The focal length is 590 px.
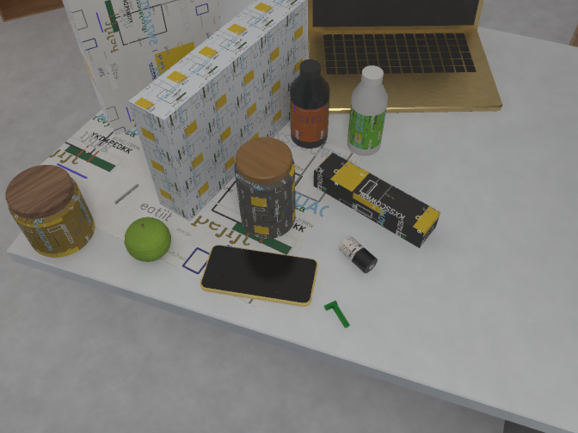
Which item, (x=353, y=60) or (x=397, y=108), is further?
(x=353, y=60)

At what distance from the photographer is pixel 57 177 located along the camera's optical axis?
2.530 ft

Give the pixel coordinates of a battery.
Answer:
[358,254]

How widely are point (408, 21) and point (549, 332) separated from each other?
2.054ft

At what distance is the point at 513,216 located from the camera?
2.784ft

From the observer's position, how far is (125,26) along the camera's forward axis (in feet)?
2.718

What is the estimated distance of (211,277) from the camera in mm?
787

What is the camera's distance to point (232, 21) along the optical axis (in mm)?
804

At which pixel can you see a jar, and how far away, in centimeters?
[50,210], 74.5 centimeters

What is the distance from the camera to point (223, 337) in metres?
1.612

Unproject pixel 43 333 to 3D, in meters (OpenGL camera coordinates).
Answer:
(-0.665, -0.318, -1.629)

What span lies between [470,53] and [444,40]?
2.19 inches

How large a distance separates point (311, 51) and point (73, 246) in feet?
1.760

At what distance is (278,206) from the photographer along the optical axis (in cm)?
77.2

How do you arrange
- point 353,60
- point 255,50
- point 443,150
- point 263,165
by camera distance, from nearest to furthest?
point 263,165 < point 255,50 < point 443,150 < point 353,60

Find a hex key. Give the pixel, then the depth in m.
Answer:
(338,313), 0.753 m

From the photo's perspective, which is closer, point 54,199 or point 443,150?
point 54,199

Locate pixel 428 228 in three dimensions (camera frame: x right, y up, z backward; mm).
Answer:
(192, -17, -801)

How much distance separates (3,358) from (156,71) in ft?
3.471

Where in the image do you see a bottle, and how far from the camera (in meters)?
(367, 112), 0.851 meters

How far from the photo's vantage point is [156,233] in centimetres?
77.8
